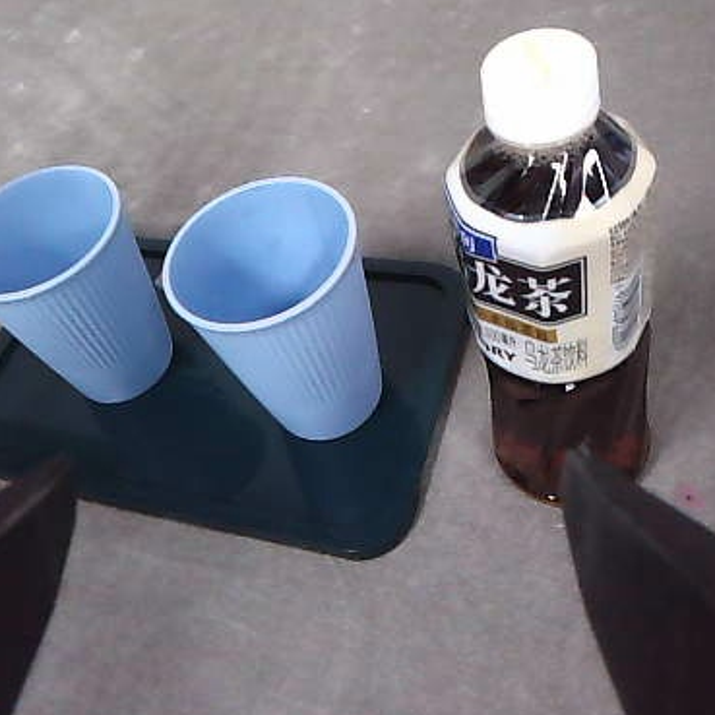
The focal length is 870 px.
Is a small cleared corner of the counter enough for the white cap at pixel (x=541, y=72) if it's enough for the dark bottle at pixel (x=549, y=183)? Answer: yes
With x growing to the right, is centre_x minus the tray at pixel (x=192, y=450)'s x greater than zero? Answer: yes
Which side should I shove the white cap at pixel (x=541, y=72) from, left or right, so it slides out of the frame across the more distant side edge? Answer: right
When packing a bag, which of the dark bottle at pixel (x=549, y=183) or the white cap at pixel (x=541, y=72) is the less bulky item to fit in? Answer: the white cap
